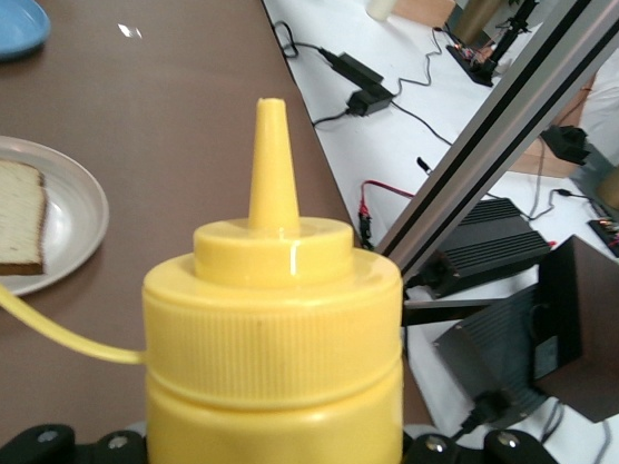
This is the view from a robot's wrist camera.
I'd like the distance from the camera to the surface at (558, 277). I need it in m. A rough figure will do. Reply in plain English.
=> The z-distance from the camera to the surface at (558, 277) is 0.53 metres.
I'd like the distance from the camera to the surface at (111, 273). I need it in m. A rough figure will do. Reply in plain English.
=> The z-distance from the camera to the surface at (111, 273) is 0.42 metres.
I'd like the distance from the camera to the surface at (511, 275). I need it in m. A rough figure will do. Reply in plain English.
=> The z-distance from the camera to the surface at (511, 275) is 0.65 metres.
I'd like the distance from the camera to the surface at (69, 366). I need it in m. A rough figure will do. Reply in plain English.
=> The z-distance from the camera to the surface at (69, 366) is 0.35 metres.
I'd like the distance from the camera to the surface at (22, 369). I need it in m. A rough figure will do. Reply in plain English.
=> The z-distance from the camera to the surface at (22, 369) is 0.34 metres.
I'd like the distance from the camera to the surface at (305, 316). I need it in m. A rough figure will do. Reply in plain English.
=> The z-distance from the camera to the surface at (305, 316) is 0.08 metres.
